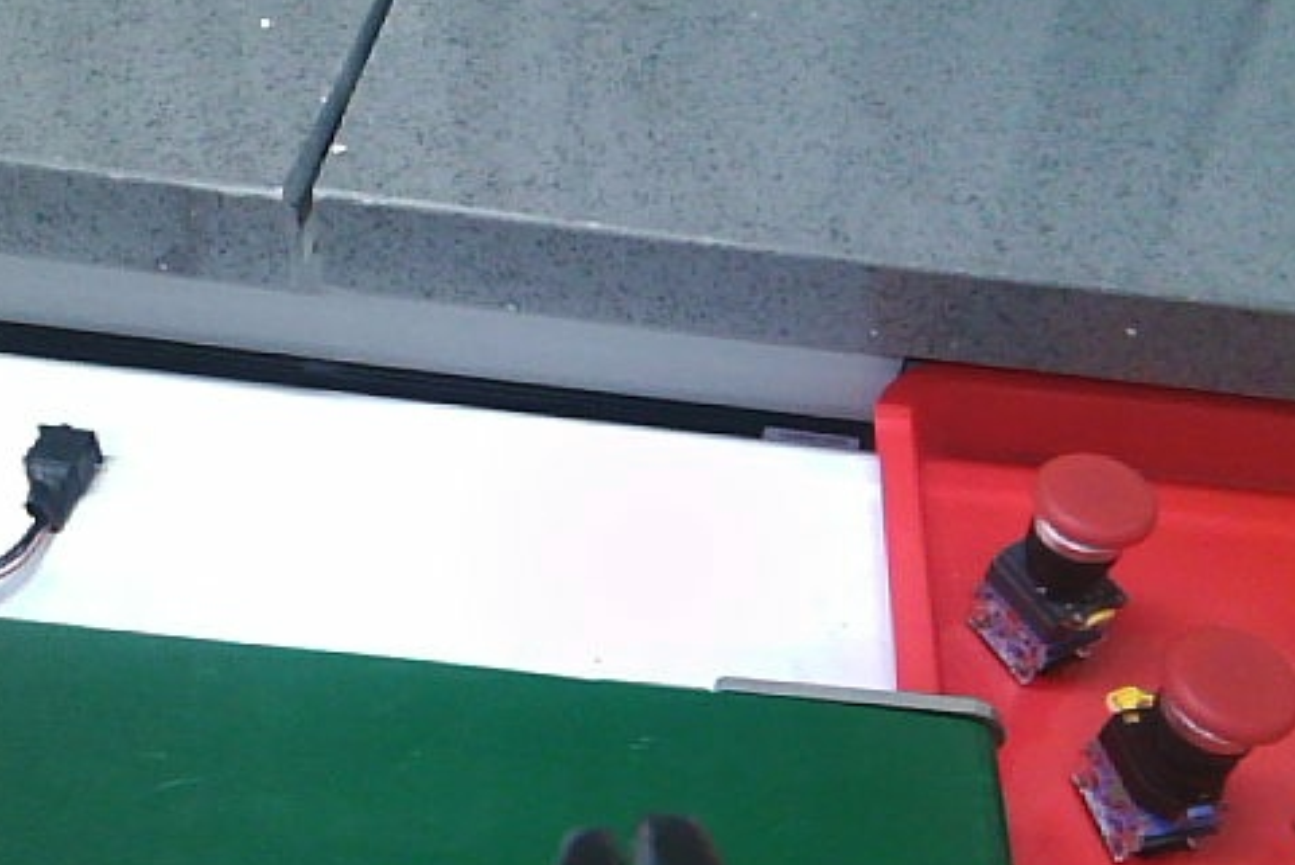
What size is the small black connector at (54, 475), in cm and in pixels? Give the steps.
Physical span ≈ 3.7 cm
Edges: (32, 516), (80, 429)
Apparent span = √((80 − 32)² + (516 − 429)²) = 99 px
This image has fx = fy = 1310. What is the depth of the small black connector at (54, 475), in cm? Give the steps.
Depth = focal length × physical span ÷ apparent span = 1310 × 3.7 ÷ 99 = 49.0 cm
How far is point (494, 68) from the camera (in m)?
0.52
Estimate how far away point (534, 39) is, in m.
0.54
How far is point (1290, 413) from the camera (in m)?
0.49
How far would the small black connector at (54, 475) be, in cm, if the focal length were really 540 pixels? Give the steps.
Depth = focal length × physical span ÷ apparent span = 540 × 3.7 ÷ 99 = 20.2 cm
